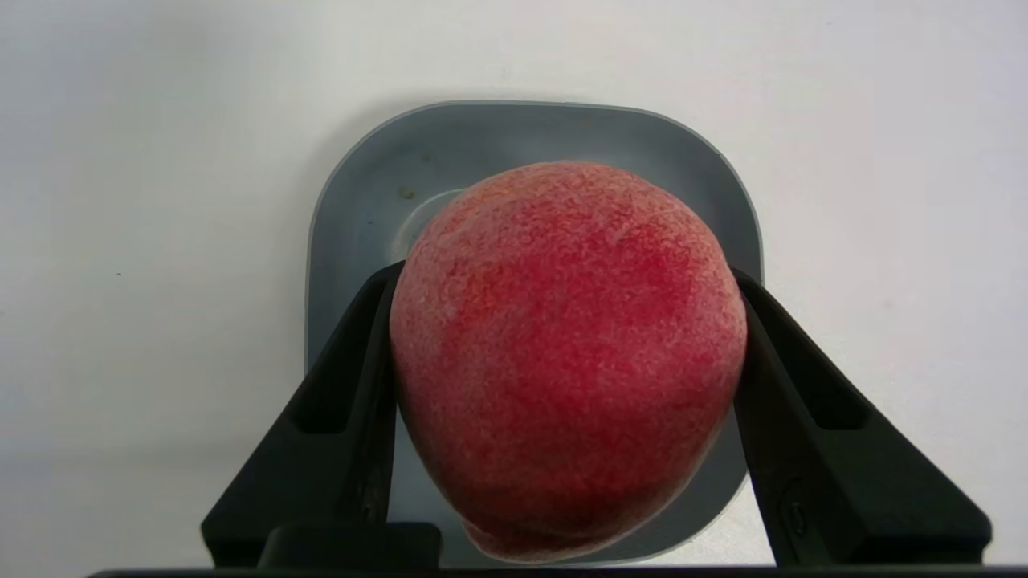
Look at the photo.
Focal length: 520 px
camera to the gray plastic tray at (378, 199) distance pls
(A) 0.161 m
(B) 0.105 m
(A) 0.161 m
